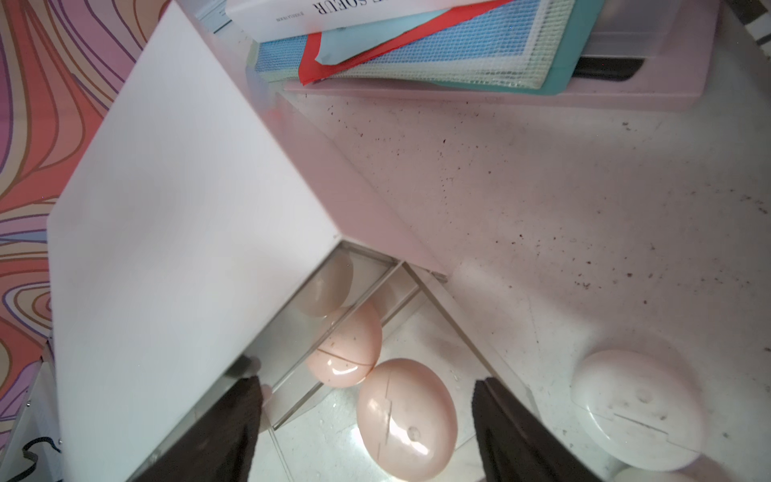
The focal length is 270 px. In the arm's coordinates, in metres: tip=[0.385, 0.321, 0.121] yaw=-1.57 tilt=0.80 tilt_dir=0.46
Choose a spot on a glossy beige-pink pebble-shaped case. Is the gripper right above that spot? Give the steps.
Glossy beige-pink pebble-shaped case: pixel (407, 417)
Going straight down, the gripper lands at: (408, 372)
Gap right in the picture ≈ 0.001 m
Gap up in the picture ≈ -0.016 m
Picture right, in the arm's axes = (cos(yaw), sin(yaw)) = (cos(-1.57), sin(-1.57)) = (0.001, -1.000)
Picture up, in the arm's axes = (-sin(yaw), cos(yaw)) = (1.000, 0.001)
Move = gap right × picture right + gap up × picture up = 0.001 × (0.001, -1.000) + (-0.016) × (1.000, 0.001) = (-0.016, -0.001) m
New position = tip + move = (0.385, 0.321) + (-0.016, -0.001) = (0.369, 0.320) m
Length of the move = √((-0.016)² + (-0.001)²) = 0.016 m
Lined up (within 0.02 m)? 0.016 < 0.02, so yes
